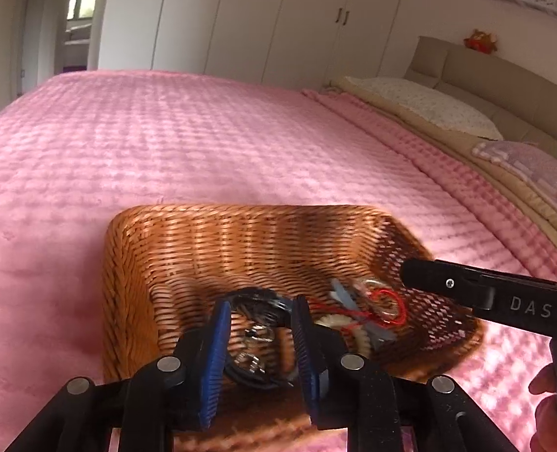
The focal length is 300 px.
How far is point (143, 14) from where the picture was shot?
1.375 meters

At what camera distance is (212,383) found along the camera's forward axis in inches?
3.15

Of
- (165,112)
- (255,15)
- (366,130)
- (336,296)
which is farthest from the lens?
(255,15)

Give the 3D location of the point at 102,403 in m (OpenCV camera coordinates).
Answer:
(-0.048, 0.049, 0.062)

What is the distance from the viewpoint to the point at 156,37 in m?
1.508

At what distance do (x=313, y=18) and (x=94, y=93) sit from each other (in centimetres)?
173.8

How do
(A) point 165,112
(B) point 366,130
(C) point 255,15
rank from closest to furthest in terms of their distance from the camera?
(A) point 165,112, (B) point 366,130, (C) point 255,15

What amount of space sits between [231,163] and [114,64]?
1.677 m

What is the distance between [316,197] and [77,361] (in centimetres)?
38.1

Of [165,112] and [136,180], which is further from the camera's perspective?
[165,112]

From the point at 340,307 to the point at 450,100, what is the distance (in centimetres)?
124.4

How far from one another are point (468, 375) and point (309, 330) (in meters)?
0.265

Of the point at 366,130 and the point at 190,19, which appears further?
the point at 190,19

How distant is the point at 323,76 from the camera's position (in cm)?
208.9

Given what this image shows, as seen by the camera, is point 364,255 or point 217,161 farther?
point 217,161

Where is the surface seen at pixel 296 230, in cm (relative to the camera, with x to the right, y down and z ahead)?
(1.7, 0.5, 29.3)

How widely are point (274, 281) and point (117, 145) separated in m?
0.354

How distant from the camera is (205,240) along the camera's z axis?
0.256 metres

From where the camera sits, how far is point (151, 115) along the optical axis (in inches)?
22.99

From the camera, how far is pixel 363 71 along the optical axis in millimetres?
2159

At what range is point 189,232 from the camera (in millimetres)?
248

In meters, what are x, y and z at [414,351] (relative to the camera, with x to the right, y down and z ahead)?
(0.122, 0.110, 0.232)

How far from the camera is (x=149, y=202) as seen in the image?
0.332m
